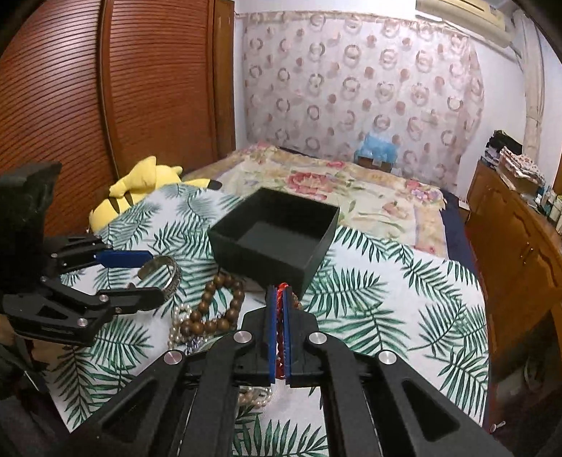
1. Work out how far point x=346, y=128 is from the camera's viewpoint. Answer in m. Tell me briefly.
Around 1.833 m.
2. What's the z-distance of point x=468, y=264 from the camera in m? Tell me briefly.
0.660 m or so.
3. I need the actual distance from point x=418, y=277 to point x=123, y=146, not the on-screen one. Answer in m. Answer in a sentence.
It comes to 1.135 m.
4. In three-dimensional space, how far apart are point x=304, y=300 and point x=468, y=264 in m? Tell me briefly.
Around 0.849 m, point to point.
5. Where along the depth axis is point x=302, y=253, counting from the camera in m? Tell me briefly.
Roughly 0.307 m from the viewpoint.
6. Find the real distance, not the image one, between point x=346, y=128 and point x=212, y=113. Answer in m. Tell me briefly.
1.201 m
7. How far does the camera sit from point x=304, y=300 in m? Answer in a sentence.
I'd say 0.248 m.
